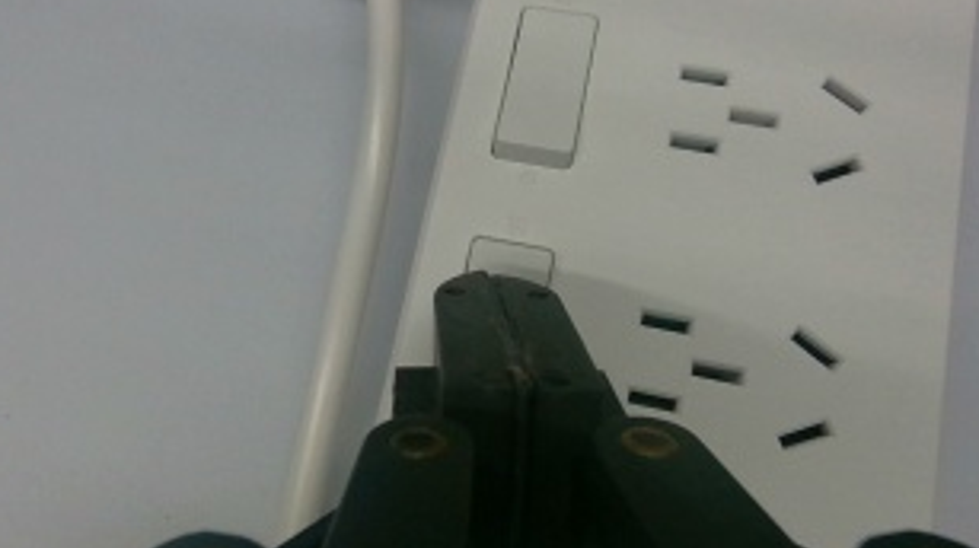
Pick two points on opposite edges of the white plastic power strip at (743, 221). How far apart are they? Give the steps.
True span ≈ 8.4 cm
Endpoints: (432, 195), (953, 239)
Span in pixels = √((953 − 432)² + (239 − 195)²) = 523 px
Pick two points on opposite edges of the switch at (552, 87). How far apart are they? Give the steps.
True span ≈ 1.3 cm
Endpoints: (509, 79), (584, 94)
Span in pixels = √((584 − 509)² + (94 − 79)²) = 76 px
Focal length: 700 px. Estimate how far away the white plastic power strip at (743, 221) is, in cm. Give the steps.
Distance = focal length × true span ÷ span in pixels = 700 × 8.4 ÷ 523 = 11.2 cm
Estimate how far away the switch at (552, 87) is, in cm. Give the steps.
Distance = focal length × true span ÷ span in pixels = 700 × 1.3 ÷ 76 = 12.0 cm
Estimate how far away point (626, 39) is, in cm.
12.1
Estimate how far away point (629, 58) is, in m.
0.120
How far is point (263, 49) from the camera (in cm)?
15.7
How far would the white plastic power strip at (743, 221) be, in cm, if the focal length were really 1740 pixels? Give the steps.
Distance = focal length × true span ÷ span in pixels = 1740 × 8.4 ÷ 523 = 27.9 cm
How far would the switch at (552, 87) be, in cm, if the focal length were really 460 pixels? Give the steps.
Distance = focal length × true span ÷ span in pixels = 460 × 1.3 ÷ 76 = 7.9 cm
